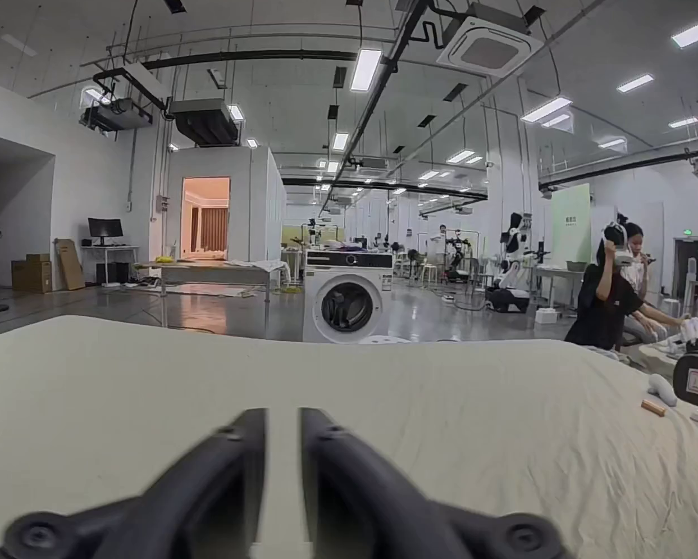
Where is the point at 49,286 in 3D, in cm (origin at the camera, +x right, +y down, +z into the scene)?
(-464.4, 14.8, 344.5)

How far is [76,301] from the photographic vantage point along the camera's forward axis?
3.239m

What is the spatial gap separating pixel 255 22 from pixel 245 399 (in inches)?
262.84

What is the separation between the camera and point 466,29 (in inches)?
102.87

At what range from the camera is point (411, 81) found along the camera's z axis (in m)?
6.989

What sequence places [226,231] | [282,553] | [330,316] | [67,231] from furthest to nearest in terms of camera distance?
[226,231]
[67,231]
[330,316]
[282,553]

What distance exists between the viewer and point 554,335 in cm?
340.1

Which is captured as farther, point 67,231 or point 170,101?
point 170,101

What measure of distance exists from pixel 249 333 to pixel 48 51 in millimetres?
7612

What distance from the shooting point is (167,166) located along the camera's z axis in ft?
19.443

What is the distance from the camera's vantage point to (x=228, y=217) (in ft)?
21.475

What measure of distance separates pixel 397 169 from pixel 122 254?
732.2cm

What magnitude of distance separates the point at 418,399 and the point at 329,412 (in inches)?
7.64

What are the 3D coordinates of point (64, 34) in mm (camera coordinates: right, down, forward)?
(-5296, -5014, 3175)

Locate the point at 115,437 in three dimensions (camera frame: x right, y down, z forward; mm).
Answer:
(-338, 247, 350)

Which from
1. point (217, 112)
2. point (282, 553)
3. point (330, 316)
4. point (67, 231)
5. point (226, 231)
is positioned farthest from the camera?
point (226, 231)

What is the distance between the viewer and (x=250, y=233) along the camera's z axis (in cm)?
658.8

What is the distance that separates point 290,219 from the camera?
8.092 meters

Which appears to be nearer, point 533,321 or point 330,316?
point 330,316

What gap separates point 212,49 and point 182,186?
3.141 m

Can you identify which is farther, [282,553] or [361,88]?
[361,88]

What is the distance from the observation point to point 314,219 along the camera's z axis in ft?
25.961

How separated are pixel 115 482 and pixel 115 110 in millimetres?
6359
